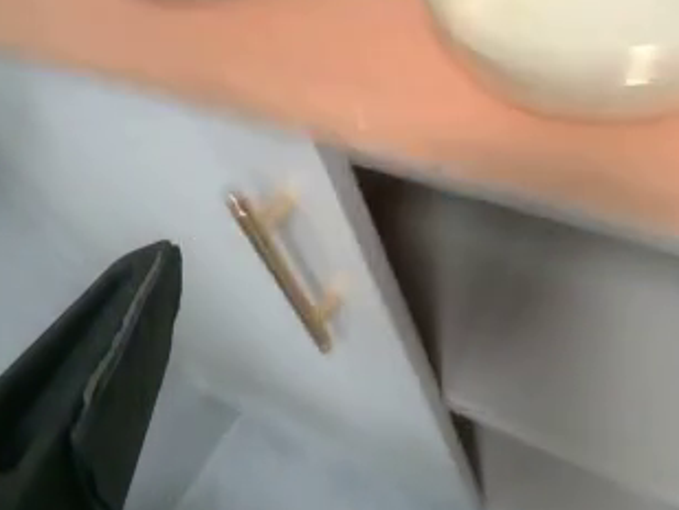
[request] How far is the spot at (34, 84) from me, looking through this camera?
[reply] 422 mm
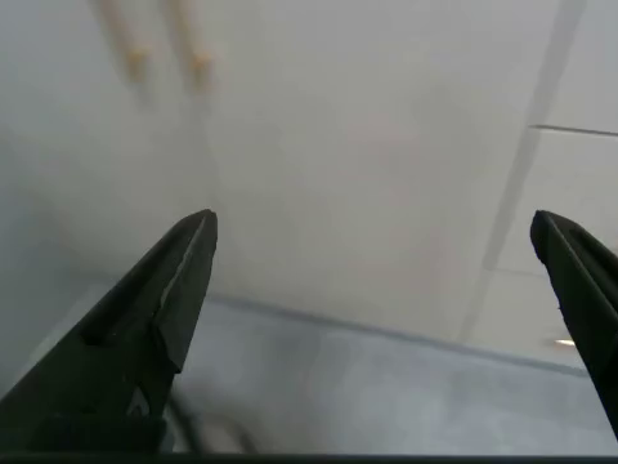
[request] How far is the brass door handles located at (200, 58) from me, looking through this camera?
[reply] 490 mm
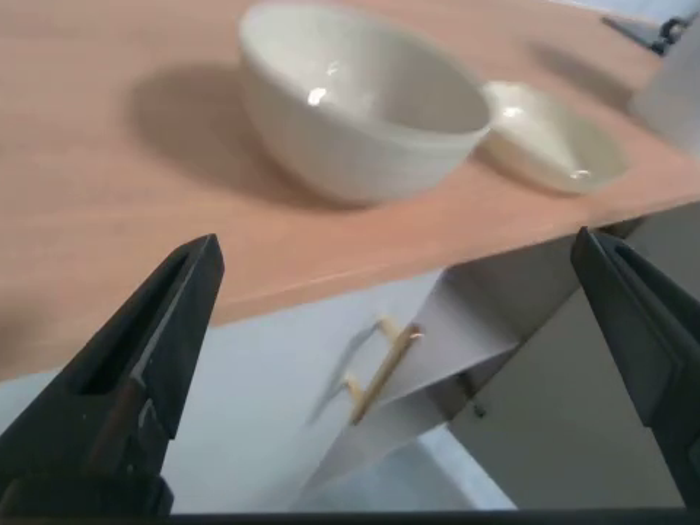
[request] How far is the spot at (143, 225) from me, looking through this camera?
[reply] 190 mm
